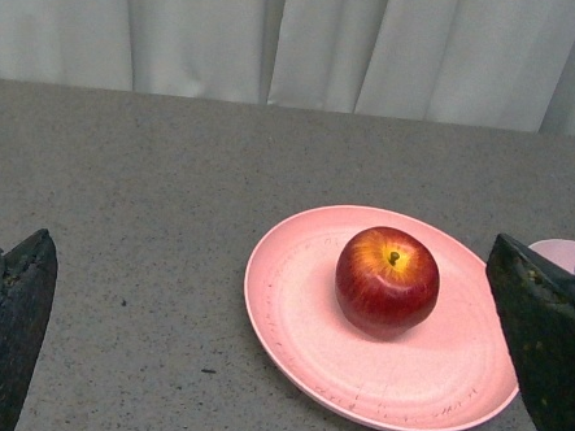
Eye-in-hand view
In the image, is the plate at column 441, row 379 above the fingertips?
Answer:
No.
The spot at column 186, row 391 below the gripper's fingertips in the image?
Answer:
Yes.
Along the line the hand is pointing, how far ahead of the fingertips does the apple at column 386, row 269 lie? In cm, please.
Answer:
Roughly 21.3 cm.
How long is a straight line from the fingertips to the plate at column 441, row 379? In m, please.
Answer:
Approximately 0.363 m.
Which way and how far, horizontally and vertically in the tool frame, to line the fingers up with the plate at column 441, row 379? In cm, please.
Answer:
Move the gripper 15.9 cm to the right and 27.6 cm down.
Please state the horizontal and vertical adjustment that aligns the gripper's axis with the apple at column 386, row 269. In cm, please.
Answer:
To line the gripper up with the apple at column 386, row 269 in its own frame, it should move 11.4 cm to the right and 20.1 cm down.
